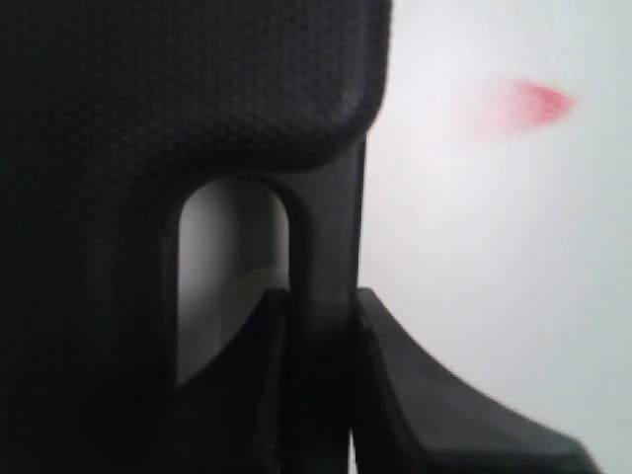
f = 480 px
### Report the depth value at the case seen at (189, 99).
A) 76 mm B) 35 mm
A)

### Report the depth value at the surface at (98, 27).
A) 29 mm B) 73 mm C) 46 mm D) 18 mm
B)

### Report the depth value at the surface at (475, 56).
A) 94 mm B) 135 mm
B)

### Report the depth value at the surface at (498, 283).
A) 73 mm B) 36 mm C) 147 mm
C)

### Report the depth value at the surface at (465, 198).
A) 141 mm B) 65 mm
A)

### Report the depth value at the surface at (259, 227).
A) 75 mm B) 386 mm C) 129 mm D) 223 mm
C)

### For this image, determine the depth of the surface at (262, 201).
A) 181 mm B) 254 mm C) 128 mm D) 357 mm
C)

